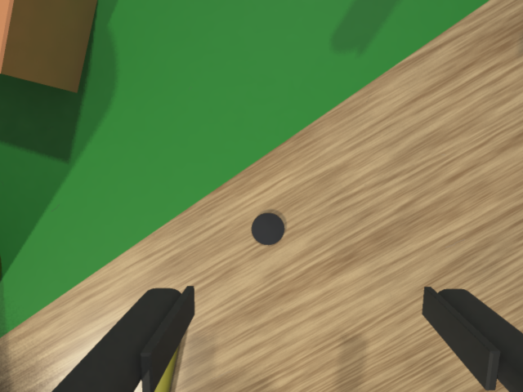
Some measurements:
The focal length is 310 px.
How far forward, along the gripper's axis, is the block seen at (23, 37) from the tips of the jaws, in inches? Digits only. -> 1.6
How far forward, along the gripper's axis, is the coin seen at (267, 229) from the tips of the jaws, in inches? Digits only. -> 3.3
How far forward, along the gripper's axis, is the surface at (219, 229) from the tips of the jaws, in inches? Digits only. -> 3.3
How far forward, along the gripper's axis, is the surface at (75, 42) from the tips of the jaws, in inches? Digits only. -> 2.8
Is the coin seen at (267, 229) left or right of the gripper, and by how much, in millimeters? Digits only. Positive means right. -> -18
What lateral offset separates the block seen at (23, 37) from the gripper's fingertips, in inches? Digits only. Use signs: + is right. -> -4.4
